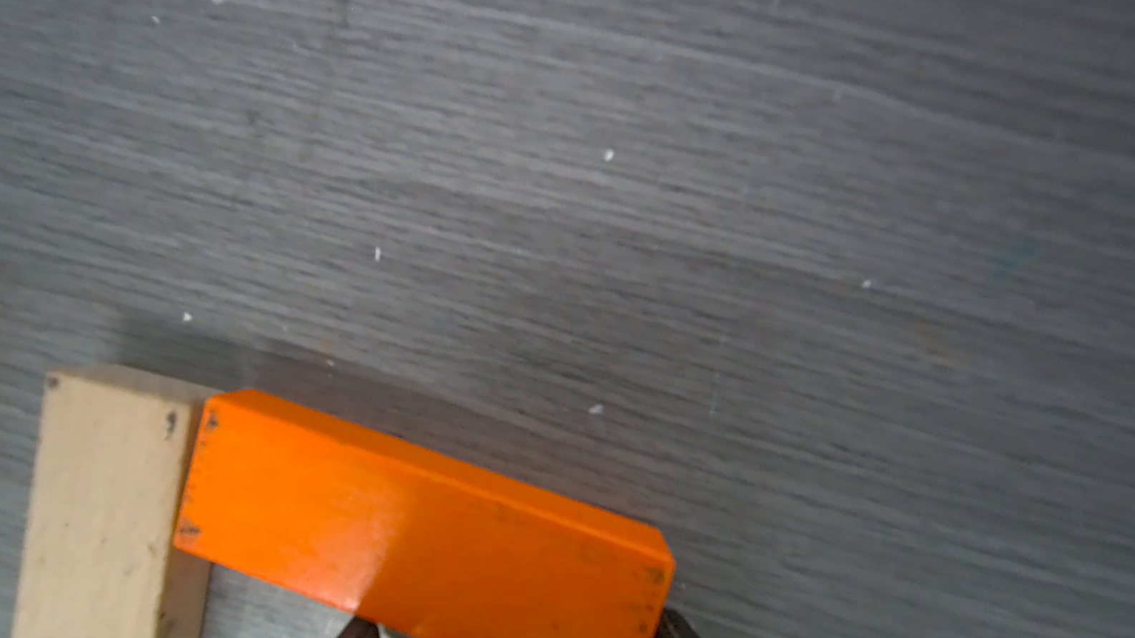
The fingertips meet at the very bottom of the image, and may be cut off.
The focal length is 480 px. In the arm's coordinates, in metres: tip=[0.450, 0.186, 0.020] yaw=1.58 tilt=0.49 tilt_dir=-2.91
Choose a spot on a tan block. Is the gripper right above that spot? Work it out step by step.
Tan block: at (100, 564)
Going straight down, the gripper lands at: (529, 632)
Offset right in the image: about -0.083 m
Offset up in the image: about 0.013 m
Image right, in the arm's axes = (cos(yaw), sin(yaw)) = (cos(1.58), sin(1.58)) = (-0.009, 1.000)
Image up, in the arm's axes = (-sin(yaw), cos(yaw)) = (-1.000, -0.009)
Move = offset right * image right + offset up * image up = -0.083 * (-0.009, 1.000) + 0.013 * (-1.000, -0.009) = (-0.012, -0.083) m
Goal = tip + move = (0.450, 0.186) + (-0.012, -0.083) = (0.438, 0.103) m
Length of the move = sqrt((-0.012)^2 + (-0.083)^2) = 0.084 m
Lined up (within 0.02 m)? 0.084 >= 0.02, so no
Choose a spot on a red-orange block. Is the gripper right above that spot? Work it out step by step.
Red-orange block: at (419, 543)
Going straight down, the gripper lands at: (529, 632)
Offset right in the image: about -0.019 m
Offset up in the image: about 0.019 m
Image right, in the arm's axes = (cos(yaw), sin(yaw)) = (cos(1.58), sin(1.58)) = (-0.009, 1.000)
Image up, in the arm's axes = (-sin(yaw), cos(yaw)) = (-1.000, -0.009)
Move = offset right * image right + offset up * image up = -0.019 * (-0.009, 1.000) + 0.019 * (-1.000, -0.009) = (-0.019, -0.019) m
Goal = tip + move = (0.450, 0.186) + (-0.019, -0.019) = (0.431, 0.167) m
Length of the move = sqrt((-0.019)^2 + (-0.019)^2) = 0.027 m
Lined up (within 0.02 m)? 0.027 >= 0.02, so no
